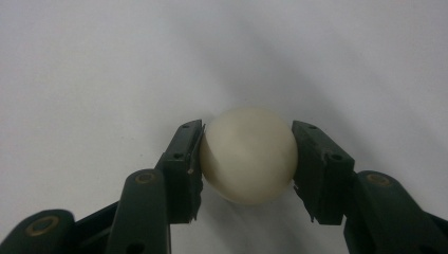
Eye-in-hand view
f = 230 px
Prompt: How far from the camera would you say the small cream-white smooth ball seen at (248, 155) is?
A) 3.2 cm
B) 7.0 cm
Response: B)

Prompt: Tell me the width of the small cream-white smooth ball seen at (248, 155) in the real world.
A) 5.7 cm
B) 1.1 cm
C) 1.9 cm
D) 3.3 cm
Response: D)

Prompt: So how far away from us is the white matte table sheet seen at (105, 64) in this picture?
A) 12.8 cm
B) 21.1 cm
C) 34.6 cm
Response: A)

